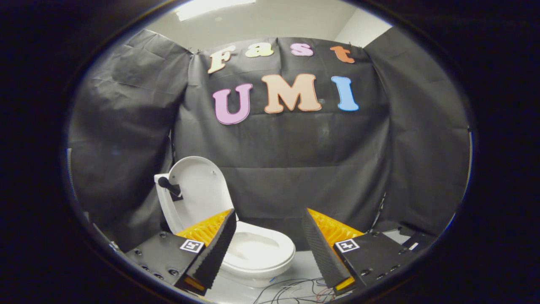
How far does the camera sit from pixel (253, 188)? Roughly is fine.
0.85 metres.
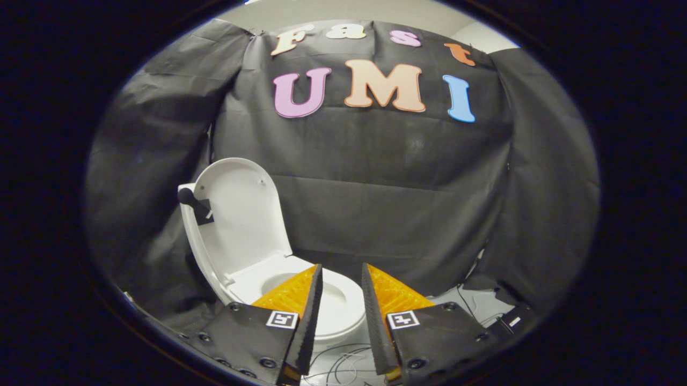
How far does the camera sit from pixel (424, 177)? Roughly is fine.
0.70 metres.
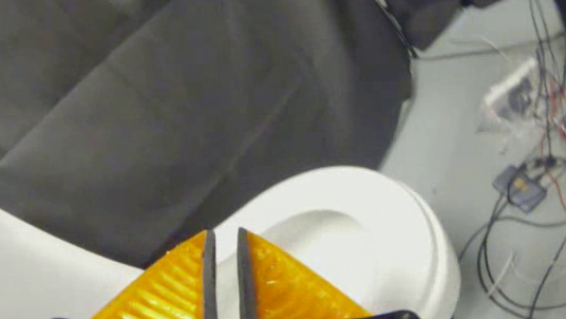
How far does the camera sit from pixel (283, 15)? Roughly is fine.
0.76 metres.
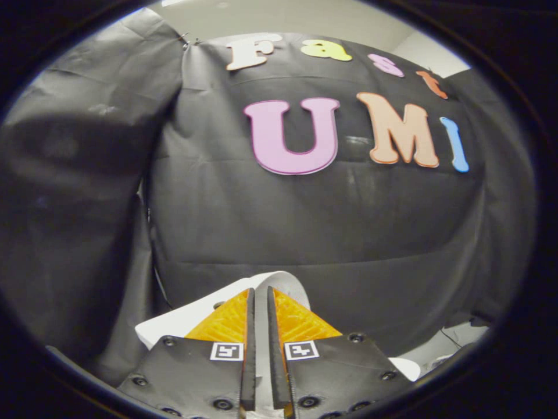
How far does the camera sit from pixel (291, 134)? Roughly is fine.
0.55 metres.
